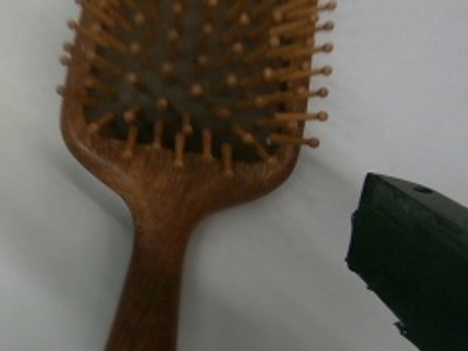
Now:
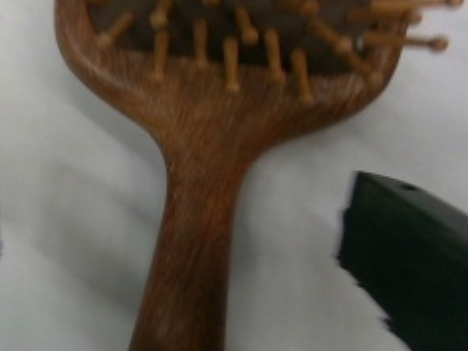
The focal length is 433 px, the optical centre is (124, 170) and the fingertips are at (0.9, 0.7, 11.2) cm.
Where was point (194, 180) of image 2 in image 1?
[153, 232]
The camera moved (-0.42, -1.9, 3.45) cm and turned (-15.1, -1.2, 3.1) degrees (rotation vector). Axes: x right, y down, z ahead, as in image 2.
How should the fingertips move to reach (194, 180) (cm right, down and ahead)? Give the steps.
Same point in image 1: (153, 232)
Lens distortion: small
Without the rotation = (153, 232) rotated by (15.1, 1.2, -3.1) degrees = (162, 115)
Parallax in y = 115 − 180 = -65 px
Pixels from centre = 115 − 170 = -55 px
Depth = (focal length × move down − pixels from centre × move ahead) ÷ parallax = (433 × (-1.9) − (-55) × 3.45) ÷ (-65) = (-822.7 − (-189.75)) ÷ (-65) = -632.95 ÷ (-65) = 9.7 cm
Right of the camera = (x − centre x) × depth ÷ focal length = (194 − 124) × 9.7 ÷ 433 = 1.6 cm
Down from the camera = (y − centre y) × depth ÷ focal length = (180 − 170) × 9.7 ÷ 433 = 0.2 cm
Offset = (right, down, depth) − fingertips = (1.6, 0.2, 9.7) − (0.9, 0.7, 11.2) = (0.7, -0.5, -1.5) cm
Between the fingers? yes
